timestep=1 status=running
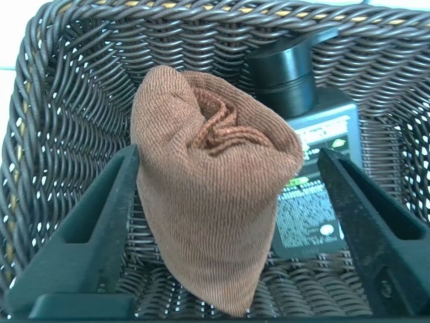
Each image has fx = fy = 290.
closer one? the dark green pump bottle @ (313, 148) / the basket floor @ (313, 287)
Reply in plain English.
In the depth comparison of the dark green pump bottle @ (313, 148) and the basket floor @ (313, 287), the closer one is the dark green pump bottle.
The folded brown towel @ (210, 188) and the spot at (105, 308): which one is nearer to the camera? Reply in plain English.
Comparing how far the folded brown towel @ (210, 188) and the spot at (105, 308) are from the camera, the nearer is the spot at (105, 308).
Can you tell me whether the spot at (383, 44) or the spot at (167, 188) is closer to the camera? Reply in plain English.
Of the spot at (383, 44) and the spot at (167, 188), the one in front from the camera's view is the spot at (167, 188).
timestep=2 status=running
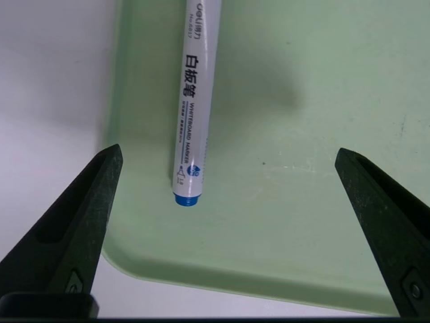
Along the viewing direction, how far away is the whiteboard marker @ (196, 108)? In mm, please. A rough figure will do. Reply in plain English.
Seen from the camera, the whiteboard marker @ (196, 108) lies at a depth of 138 mm.
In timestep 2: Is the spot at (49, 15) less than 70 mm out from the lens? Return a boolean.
false
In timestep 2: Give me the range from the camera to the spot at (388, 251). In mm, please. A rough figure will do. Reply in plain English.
The spot at (388, 251) sits 89 mm from the camera.
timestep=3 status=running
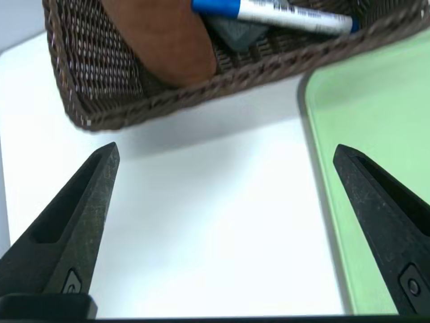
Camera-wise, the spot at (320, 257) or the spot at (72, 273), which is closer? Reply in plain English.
Between the spot at (320, 257) and the spot at (72, 273), the one closer to the camera is the spot at (72, 273).
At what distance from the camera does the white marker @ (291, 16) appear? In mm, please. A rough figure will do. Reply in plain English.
The camera sees the white marker @ (291, 16) at a depth of 248 mm.
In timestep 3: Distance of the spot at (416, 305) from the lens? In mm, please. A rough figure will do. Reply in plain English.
The spot at (416, 305) lies at roughly 77 mm from the camera.
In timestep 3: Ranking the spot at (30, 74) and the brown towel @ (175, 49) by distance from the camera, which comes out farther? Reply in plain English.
Between the spot at (30, 74) and the brown towel @ (175, 49), the one lying at greater depth is the spot at (30, 74).
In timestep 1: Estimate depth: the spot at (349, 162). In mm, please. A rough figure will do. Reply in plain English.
From the lens, the spot at (349, 162) is about 126 mm away.
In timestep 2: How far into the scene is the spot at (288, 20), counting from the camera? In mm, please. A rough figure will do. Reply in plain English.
Seen from the camera, the spot at (288, 20) lies at a depth of 142 mm.
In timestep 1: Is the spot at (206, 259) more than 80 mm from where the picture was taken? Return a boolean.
true
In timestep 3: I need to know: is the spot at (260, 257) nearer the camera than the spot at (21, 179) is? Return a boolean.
true
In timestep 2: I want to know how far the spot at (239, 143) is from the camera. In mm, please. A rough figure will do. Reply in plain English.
Seen from the camera, the spot at (239, 143) lies at a depth of 162 mm.
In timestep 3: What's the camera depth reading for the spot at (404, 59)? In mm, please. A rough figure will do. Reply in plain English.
By my estimate, the spot at (404, 59) is 265 mm from the camera.
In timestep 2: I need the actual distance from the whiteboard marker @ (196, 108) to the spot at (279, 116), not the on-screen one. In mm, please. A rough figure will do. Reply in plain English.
The spot at (279, 116) lies at a distance from the whiteboard marker @ (196, 108) of about 48 mm.
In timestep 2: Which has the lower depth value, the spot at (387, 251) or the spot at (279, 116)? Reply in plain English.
Measured from the camera, the closer of the spot at (387, 251) and the spot at (279, 116) is the spot at (387, 251).
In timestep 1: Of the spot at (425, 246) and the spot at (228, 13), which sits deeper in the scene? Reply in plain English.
Depth comparison of the spot at (425, 246) and the spot at (228, 13): the farther is the spot at (228, 13).
